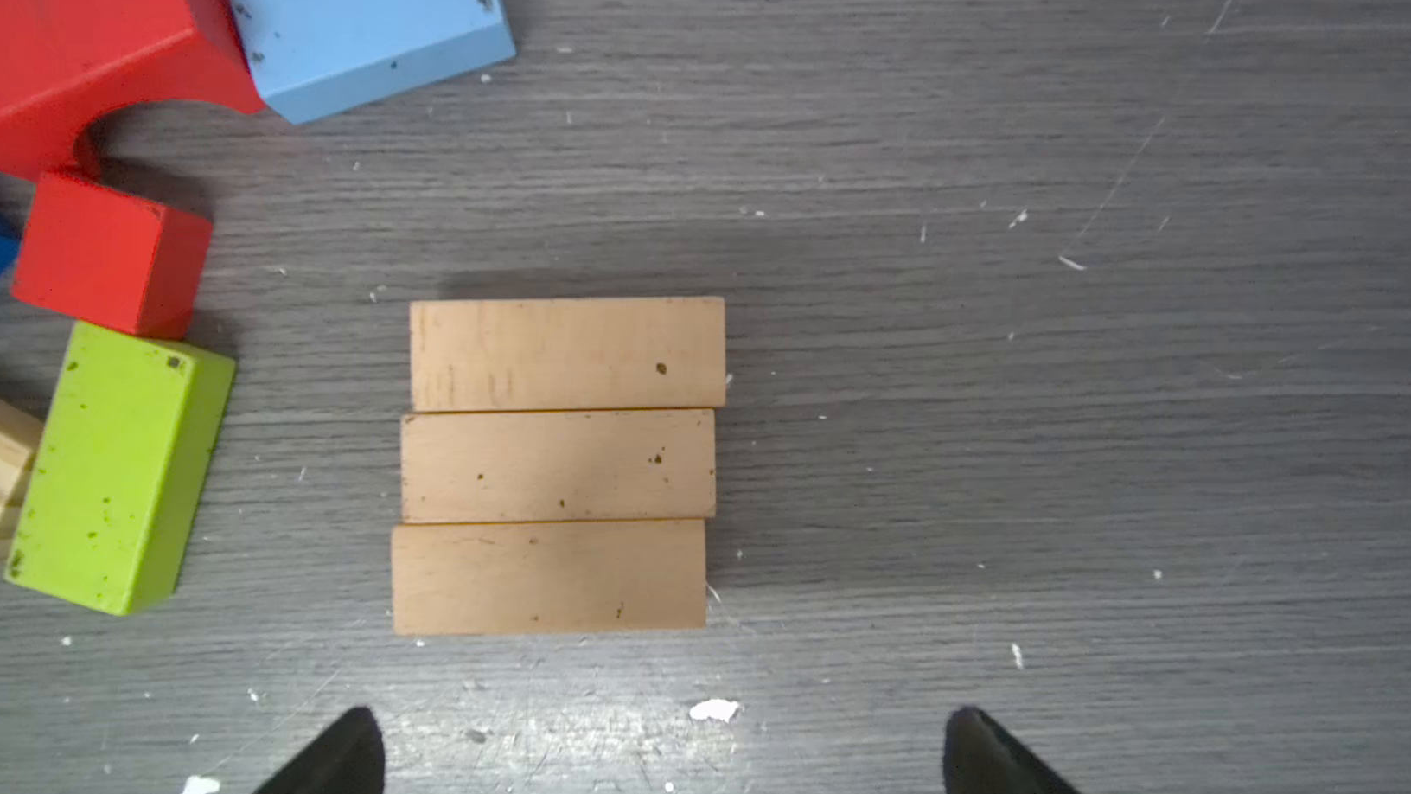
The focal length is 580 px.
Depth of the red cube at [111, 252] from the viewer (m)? approx. 0.138 m
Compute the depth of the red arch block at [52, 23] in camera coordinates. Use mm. approx. 122 mm
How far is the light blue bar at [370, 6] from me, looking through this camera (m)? approx. 0.136 m
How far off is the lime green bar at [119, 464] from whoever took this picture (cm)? approx. 13.9 cm
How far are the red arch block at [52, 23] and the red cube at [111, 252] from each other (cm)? approx. 4.5 cm
